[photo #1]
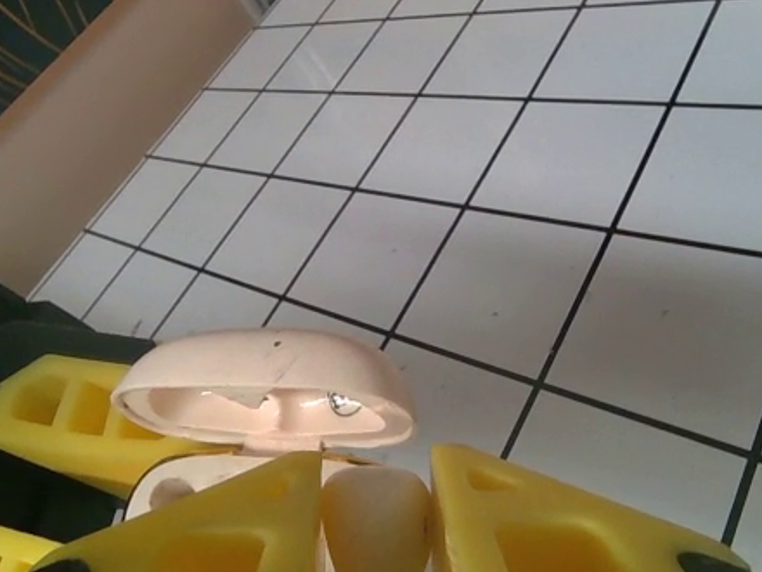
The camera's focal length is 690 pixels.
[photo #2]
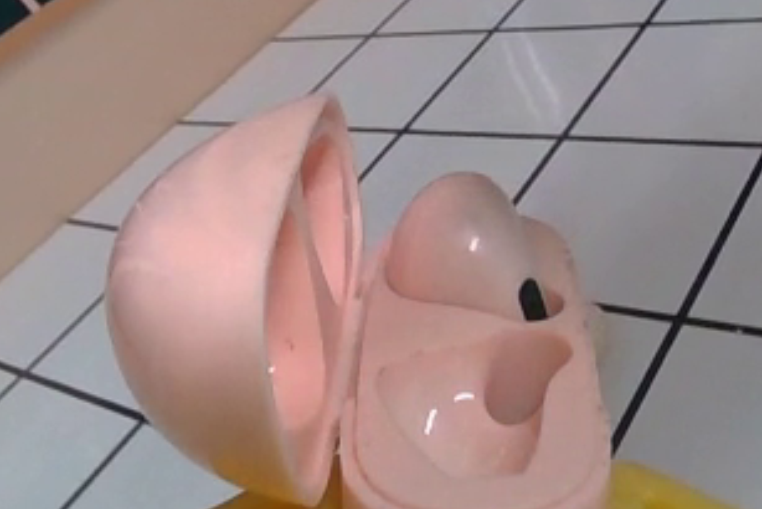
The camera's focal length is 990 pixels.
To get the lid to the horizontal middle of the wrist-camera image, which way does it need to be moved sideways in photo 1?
right

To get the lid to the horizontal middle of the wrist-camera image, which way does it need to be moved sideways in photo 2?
right

